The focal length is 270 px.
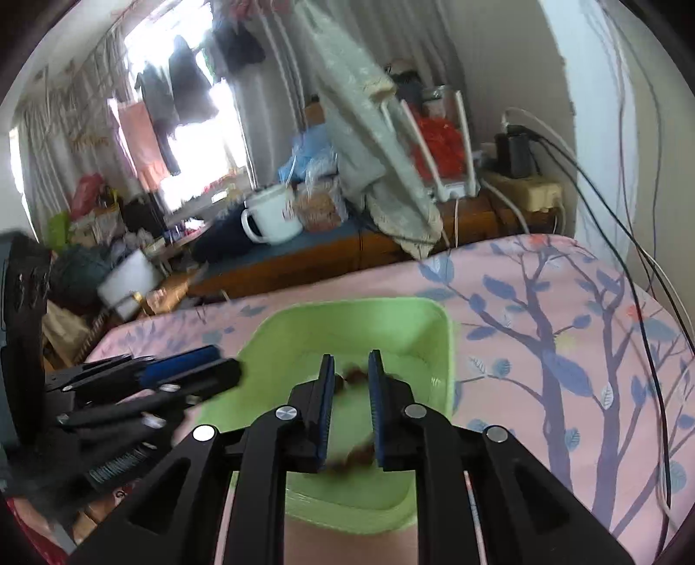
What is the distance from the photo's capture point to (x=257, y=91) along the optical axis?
1.15 metres

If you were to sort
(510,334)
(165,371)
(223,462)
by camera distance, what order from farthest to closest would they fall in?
(510,334) > (165,371) > (223,462)

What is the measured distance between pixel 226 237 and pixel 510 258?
0.46 metres

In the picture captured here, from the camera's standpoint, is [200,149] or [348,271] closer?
[348,271]

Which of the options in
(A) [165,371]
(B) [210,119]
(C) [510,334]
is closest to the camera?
(A) [165,371]

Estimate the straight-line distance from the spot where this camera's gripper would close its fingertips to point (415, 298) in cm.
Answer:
9.8

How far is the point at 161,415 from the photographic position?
8.1 centimetres

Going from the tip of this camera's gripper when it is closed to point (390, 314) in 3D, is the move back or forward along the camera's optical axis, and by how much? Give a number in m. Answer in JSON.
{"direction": "forward", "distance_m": 0.088}

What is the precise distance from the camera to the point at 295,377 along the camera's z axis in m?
0.24

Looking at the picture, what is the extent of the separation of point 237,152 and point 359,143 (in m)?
1.79

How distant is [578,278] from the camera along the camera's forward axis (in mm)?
221

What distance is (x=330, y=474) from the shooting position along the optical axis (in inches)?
6.08

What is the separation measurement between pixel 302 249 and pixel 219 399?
0.27 metres

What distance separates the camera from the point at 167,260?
1.67 meters

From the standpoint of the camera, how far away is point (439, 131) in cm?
39.3

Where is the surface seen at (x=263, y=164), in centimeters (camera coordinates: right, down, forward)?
(-51.5, -78.6, 141.1)

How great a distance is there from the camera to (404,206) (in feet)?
1.08

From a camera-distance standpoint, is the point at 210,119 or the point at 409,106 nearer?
the point at 409,106

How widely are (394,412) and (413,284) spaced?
0.24 m

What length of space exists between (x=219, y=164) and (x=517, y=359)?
213.1 cm

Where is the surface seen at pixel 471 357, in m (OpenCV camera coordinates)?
(0.102, 0.051, 0.203)

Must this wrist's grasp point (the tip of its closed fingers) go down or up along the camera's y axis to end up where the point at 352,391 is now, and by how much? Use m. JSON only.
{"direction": "down", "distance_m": 0.042}

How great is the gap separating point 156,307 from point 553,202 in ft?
5.65

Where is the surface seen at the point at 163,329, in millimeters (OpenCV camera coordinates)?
(-364, 66, 429)

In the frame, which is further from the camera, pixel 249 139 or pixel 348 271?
pixel 249 139

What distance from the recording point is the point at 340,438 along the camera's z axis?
0.579ft

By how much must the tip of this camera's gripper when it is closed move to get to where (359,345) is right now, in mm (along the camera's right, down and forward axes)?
(8, 9, 109)
